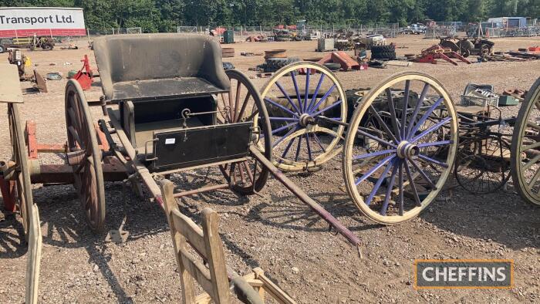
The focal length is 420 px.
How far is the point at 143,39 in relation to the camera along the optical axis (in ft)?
15.5

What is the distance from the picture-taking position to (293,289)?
3541 mm

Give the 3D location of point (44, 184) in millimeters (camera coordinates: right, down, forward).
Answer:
(-2587, 367, 4816)

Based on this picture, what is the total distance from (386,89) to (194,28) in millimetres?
47517

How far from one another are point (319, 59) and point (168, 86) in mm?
17684

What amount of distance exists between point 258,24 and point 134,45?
66.2m

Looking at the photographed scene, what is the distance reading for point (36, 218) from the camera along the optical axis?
339 centimetres

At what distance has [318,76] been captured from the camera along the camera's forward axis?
17.6 m

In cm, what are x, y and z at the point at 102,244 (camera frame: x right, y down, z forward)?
(-167, 93, 421)

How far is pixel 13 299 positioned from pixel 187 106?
107 inches

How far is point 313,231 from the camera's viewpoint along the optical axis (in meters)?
4.53

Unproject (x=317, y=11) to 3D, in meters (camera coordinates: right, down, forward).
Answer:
(8.50, -25.21, 75.25)

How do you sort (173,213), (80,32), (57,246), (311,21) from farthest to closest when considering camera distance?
(311,21) > (80,32) > (57,246) > (173,213)

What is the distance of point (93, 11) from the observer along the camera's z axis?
5562 centimetres

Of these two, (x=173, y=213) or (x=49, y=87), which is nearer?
(x=173, y=213)

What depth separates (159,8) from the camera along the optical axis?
63375mm

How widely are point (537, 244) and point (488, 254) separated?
56 cm

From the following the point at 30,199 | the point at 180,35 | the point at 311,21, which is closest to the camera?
the point at 30,199

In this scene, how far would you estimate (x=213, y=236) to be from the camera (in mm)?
1921

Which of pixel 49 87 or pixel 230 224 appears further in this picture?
pixel 49 87

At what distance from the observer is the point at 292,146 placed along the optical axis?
24.8 ft

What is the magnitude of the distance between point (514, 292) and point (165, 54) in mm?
4200

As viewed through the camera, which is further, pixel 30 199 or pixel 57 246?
pixel 57 246
